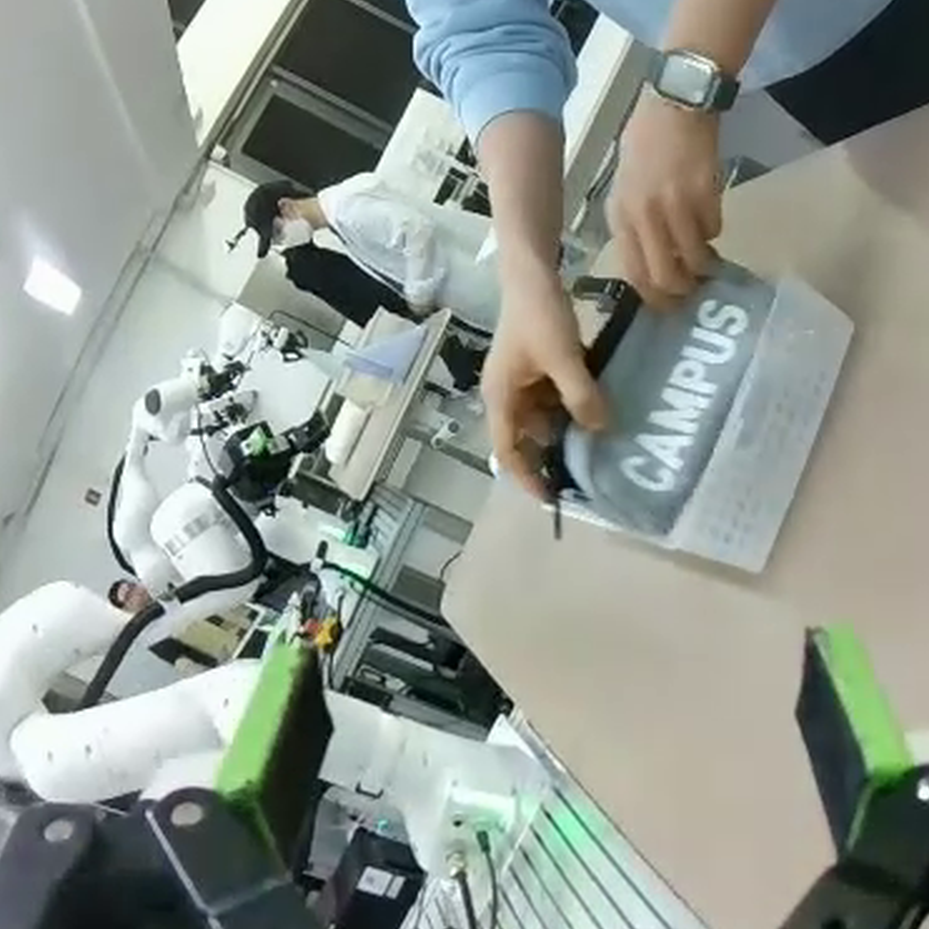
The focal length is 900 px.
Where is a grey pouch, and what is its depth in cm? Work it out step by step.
Location: (717, 384)
Edges: (652, 540), (746, 270)
Apparent size = sqrt((746 - 652)^2 + (540 - 270)^2) = 286 px
Actual size: about 19.8 cm
Depth = focal length * actual size / apparent size = 900 * 19.8 / 286 = 62.3 cm
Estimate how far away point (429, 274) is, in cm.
268.2
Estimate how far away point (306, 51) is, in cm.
557.5
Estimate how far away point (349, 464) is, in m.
2.703
